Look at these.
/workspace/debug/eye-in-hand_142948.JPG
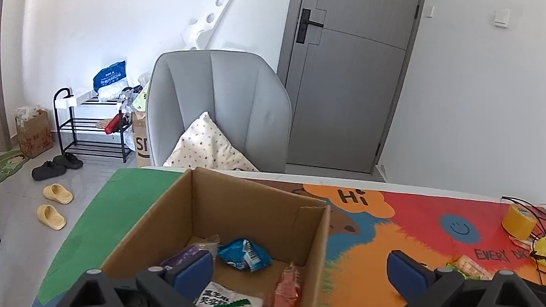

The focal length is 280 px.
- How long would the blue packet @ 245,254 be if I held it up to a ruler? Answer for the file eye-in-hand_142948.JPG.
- Roughly 5.1 cm.
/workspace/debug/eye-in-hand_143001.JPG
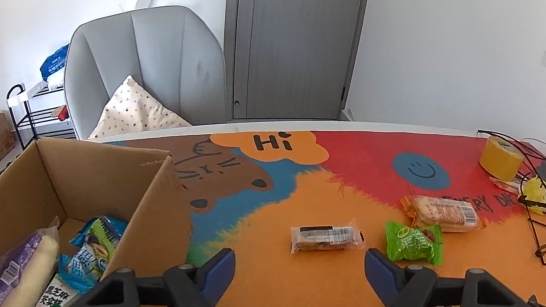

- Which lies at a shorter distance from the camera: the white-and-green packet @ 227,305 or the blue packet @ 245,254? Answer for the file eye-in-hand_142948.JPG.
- Should be the white-and-green packet.
